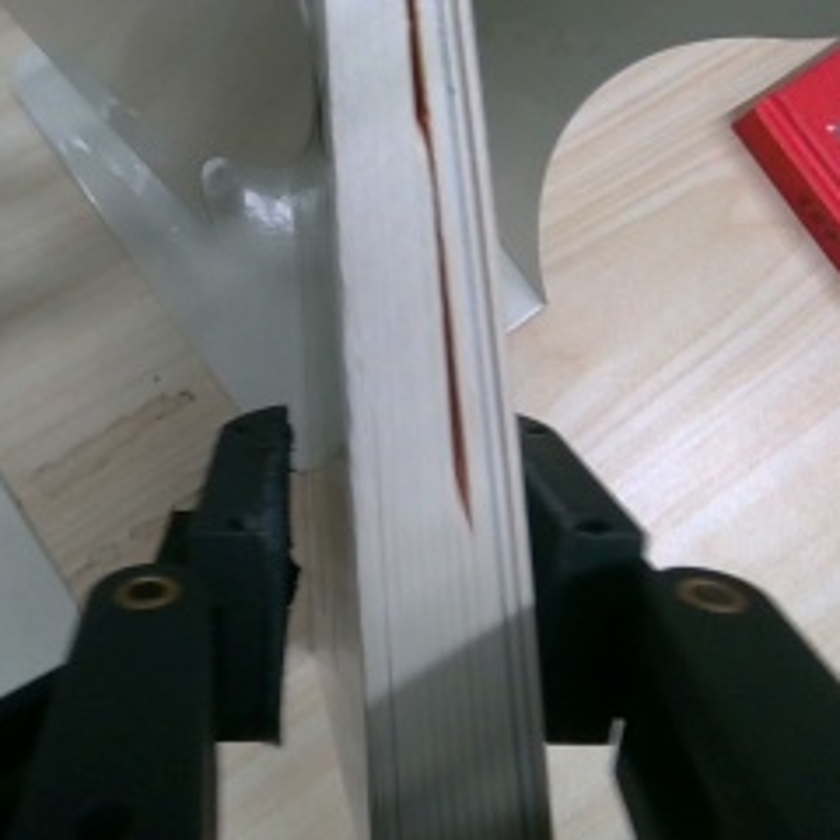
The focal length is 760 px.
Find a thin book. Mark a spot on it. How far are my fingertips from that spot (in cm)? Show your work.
Where the fingertips would meet: at (379, 470), depth: about 11.4 cm
Thin book: at (421, 435), depth: about 7.6 cm
Ahead = object depth - fingertip depth = 7.6 - 11.4 = -3.8 cm
Right of the fingertips: about 0.1 cm
Down from the fingertips: about -0.6 cm
Total distance = sqrt(ahead^2 + right^2 + down^2) = sqrt((-3.8)^2 + 0.1^2 + (-0.6)^2) = 3.8 cm
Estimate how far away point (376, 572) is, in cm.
7.1
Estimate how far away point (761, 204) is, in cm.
21.9
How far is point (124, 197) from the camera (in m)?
0.20
